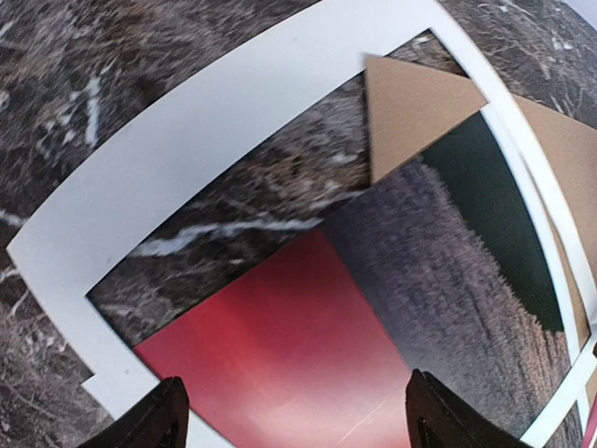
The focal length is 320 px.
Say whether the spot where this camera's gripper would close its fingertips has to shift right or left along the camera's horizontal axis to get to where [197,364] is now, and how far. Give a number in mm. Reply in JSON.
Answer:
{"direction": "left", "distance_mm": 47}

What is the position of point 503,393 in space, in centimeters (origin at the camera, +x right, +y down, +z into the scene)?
(15.2, 12.0, 17.2)

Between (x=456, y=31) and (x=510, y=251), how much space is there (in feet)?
0.509

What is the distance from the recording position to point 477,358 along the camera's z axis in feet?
0.545

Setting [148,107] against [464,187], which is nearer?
[148,107]

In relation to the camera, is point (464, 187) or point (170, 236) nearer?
point (170, 236)

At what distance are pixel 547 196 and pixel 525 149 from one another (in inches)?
1.55

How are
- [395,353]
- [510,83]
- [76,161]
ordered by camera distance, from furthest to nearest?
[510,83] > [395,353] > [76,161]

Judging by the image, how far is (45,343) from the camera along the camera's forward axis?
0.127 metres

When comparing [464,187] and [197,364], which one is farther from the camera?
[464,187]

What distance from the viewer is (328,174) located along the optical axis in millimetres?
156

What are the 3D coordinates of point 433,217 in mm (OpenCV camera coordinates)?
(77, -4, 161)

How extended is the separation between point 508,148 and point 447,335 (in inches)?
5.03

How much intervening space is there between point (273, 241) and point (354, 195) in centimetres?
4.7

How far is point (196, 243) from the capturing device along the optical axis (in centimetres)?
14.4

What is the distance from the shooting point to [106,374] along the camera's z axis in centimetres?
13.2

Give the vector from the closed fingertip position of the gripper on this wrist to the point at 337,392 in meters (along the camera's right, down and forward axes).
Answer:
(0.022, 0.033, 0.058)

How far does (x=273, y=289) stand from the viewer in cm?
14.7

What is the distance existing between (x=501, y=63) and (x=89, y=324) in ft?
1.030

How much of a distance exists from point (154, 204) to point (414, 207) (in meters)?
0.130

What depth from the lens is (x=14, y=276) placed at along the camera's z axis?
12.5 centimetres

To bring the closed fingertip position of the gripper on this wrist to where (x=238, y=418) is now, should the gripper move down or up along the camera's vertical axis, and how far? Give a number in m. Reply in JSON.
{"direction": "down", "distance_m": 0.045}

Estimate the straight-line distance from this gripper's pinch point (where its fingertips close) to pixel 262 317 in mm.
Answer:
57

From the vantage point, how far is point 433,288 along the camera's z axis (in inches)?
6.30

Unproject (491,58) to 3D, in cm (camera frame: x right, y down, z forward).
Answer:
(14.7, -12.2, 18.1)

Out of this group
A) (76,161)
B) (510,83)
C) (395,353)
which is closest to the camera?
(76,161)

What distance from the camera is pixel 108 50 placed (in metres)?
0.137
